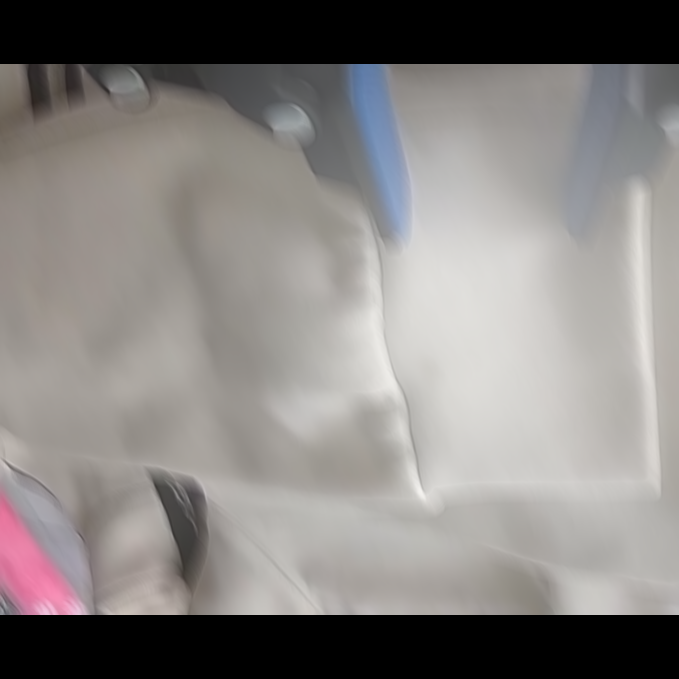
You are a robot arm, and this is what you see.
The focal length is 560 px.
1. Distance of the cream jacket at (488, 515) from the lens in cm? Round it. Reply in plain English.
Around 18 centimeters.
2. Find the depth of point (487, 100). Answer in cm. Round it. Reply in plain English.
Point (487, 100) sits about 11 centimeters away.
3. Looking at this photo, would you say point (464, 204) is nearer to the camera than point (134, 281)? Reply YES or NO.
YES.
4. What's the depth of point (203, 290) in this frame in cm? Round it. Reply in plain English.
Maybe 18 centimeters.
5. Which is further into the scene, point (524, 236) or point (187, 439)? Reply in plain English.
Looks like point (187, 439).
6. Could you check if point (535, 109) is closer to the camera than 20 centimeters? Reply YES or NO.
YES.
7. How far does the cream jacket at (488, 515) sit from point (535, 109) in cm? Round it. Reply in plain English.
About 13 centimeters, straight-line.
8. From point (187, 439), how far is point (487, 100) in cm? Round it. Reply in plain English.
Around 18 centimeters, point to point.
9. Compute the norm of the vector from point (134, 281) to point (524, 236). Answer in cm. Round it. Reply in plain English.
Somewhere around 14 centimeters.
